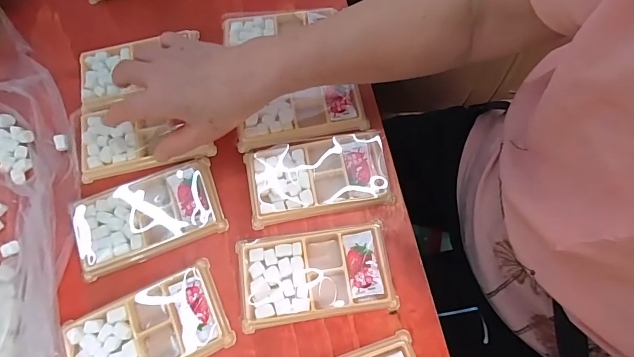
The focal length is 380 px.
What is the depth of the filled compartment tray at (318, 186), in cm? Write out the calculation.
Opposite edges: (249, 190), (385, 162)
Actual span ≈ 13.8 cm
Apparent span = √((385 - 249)² + (190 - 162)²) = 139 px
Depth = focal length · actual span / apparent span = 380 · 13.8 / 139 = 37.7 cm
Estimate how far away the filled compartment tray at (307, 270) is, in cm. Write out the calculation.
Opposite edges: (240, 288), (388, 265)
Actual span ≈ 13.6 cm
Apparent span = √((388 - 240)² + (288 - 265)²) = 150 px
Depth = focal length · actual span / apparent span = 380 · 13.6 / 150 = 34.5 cm
